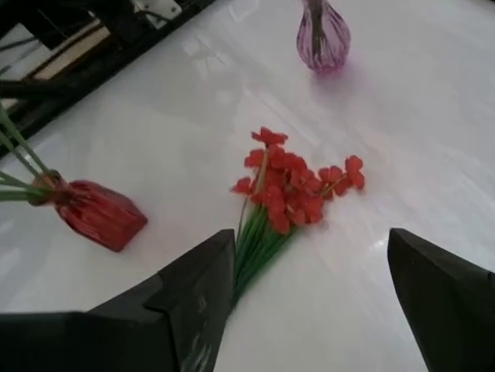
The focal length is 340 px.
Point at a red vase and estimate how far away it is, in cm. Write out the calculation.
Position in the image: (99, 213)
Opposite edges: (35, 180), (137, 233)
Size in the image = √((137 - 35)² + (233 - 180)²) = 115 px
Actual size ≈ 11.6 cm
Distance = focal length · actual size / size in the image = 340 · 11.6 / 115 = 34.3 cm
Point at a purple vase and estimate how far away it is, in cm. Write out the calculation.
Position in the image: (324, 34)
Opposite edges: (297, 36), (350, 36)
Size in the image = 350 - 297 = 53 px
Actual size ≈ 5.9 cm
Distance = focal length · actual size / size in the image = 340 · 5.9 / 53 = 37.8 cm
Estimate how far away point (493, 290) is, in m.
0.066
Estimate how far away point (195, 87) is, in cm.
47.9
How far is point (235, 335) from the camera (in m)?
0.315
